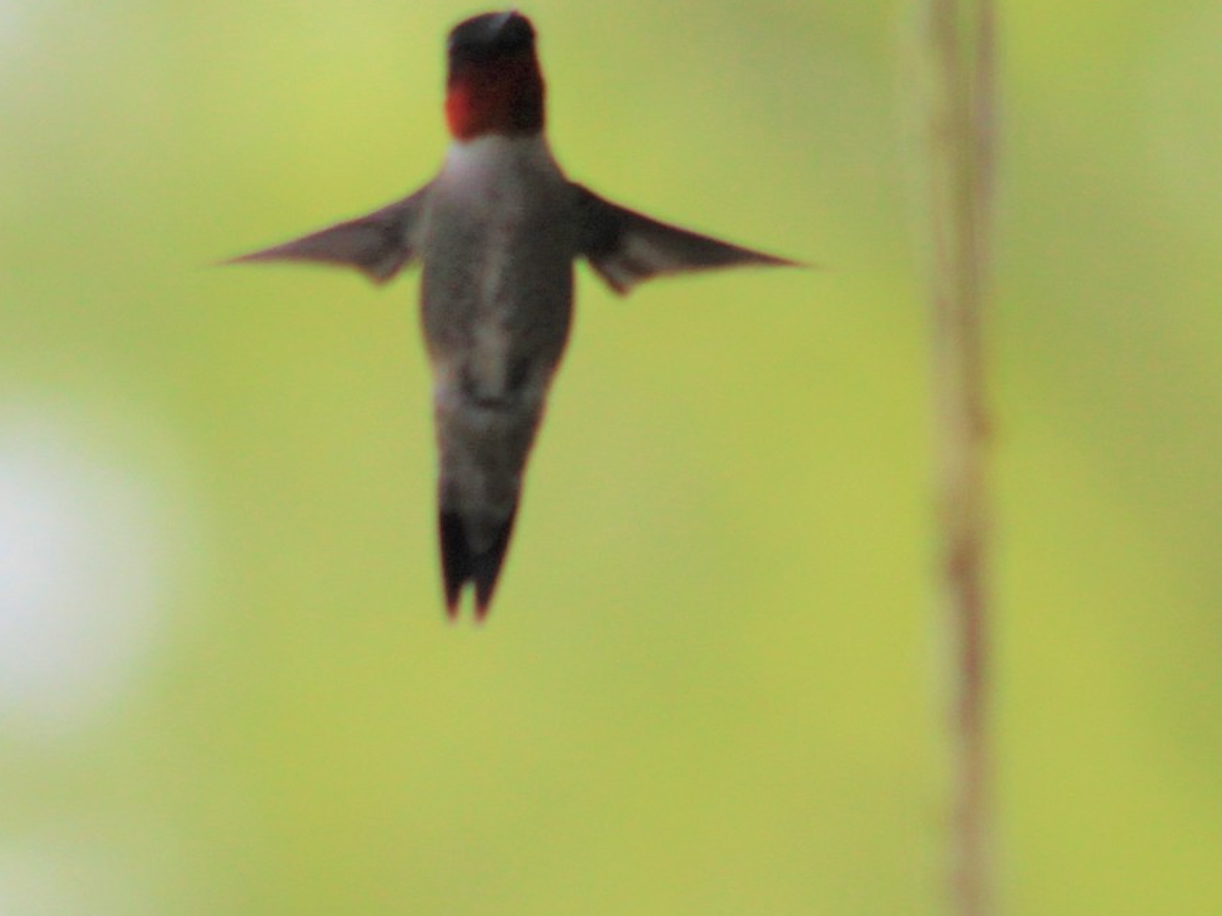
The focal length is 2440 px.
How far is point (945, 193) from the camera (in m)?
0.293
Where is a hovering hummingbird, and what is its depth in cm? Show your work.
Location: (500, 279)
Opposite edges: (480, 614), (515, 12)
Apparent size = √((515 − 480)² + (614 − 12)²) = 603 px
Actual size ≈ 7.6 cm
Distance = focal length × actual size ÷ apparent size = 2440 × 7.6 ÷ 603 = 30.8 cm
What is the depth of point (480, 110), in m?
0.301
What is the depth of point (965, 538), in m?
0.289
